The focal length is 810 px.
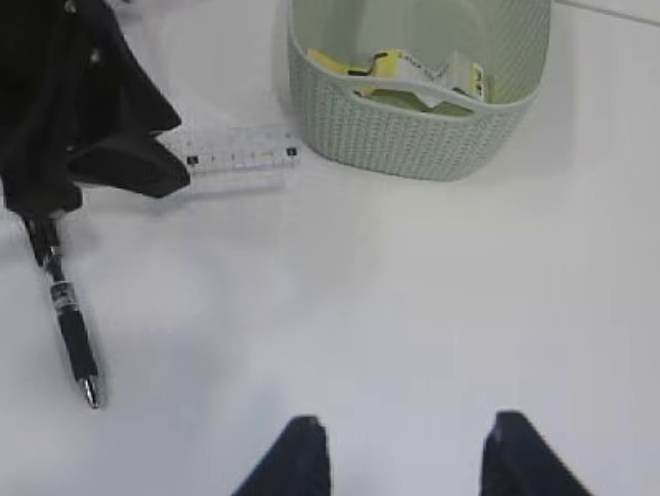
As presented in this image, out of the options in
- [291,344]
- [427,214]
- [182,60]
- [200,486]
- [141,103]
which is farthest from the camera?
[182,60]

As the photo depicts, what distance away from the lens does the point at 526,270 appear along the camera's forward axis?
494 millimetres

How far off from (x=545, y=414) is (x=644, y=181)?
193 mm

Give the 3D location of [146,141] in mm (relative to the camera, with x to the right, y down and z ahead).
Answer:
(-84, -49, 387)

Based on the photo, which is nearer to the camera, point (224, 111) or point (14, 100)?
point (14, 100)

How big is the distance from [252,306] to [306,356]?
0.043 m

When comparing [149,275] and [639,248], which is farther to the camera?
[639,248]

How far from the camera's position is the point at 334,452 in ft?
1.388

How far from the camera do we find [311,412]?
17.06 inches

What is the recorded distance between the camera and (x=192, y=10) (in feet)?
1.892

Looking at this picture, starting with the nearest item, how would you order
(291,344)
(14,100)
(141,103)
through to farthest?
1. (14,100)
2. (141,103)
3. (291,344)

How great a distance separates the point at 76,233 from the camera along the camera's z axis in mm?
477

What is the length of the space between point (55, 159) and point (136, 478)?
0.162 m

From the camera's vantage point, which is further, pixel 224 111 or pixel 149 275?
pixel 224 111

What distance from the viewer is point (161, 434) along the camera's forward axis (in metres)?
0.420

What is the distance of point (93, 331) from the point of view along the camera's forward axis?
1.464 feet

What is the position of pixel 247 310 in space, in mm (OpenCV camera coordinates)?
(-46, 35, 461)

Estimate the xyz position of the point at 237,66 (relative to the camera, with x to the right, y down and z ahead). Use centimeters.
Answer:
(-6.1, -12.0, 55.4)

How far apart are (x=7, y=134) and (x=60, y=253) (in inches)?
4.87

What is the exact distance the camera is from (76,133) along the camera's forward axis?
0.359m

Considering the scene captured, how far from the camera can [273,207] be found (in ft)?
1.635

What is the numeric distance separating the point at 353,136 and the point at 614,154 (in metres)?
0.195

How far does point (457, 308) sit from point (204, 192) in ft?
0.548
